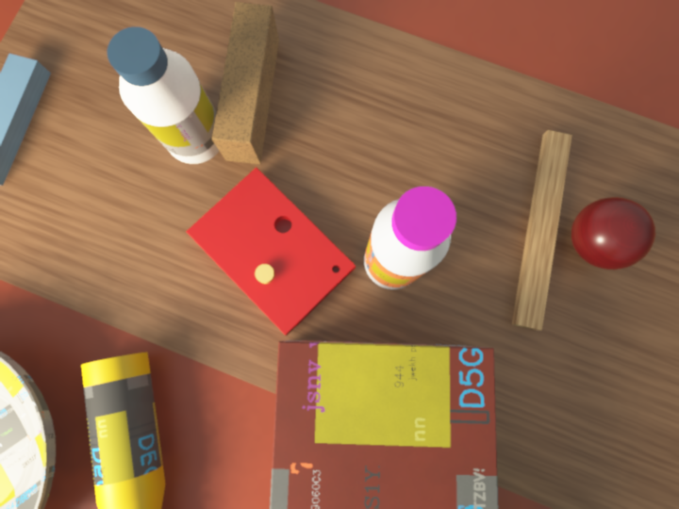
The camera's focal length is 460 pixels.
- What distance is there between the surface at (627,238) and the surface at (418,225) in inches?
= 7.0
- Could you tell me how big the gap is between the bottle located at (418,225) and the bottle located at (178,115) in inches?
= 5.6
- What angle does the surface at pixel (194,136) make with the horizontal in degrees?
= 90
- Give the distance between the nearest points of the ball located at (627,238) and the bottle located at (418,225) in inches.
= 4.3
